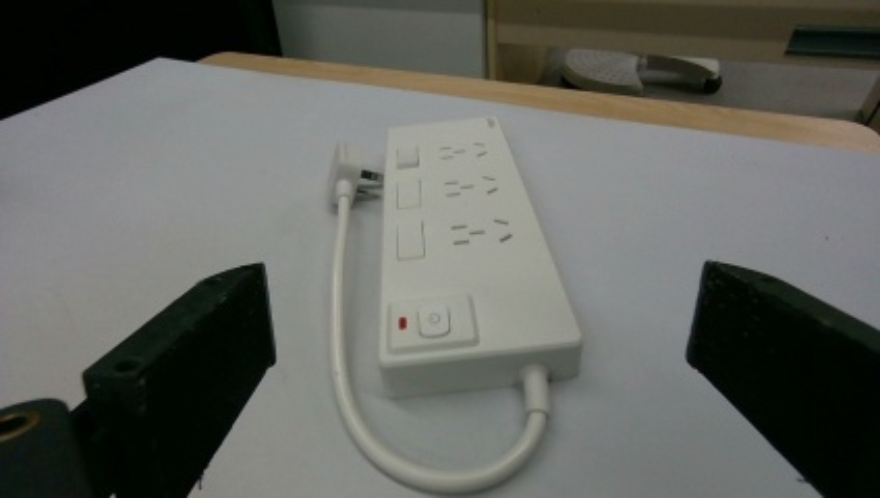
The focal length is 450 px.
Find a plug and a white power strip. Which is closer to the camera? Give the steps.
Plug: at (355, 181), depth ≈ 29.5 cm
White power strip: at (478, 316), depth ≈ 19.8 cm
Depths: 19.8 < 29.5
Closer: white power strip
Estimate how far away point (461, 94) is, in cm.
49.2
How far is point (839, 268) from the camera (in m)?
0.23
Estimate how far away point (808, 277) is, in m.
0.23
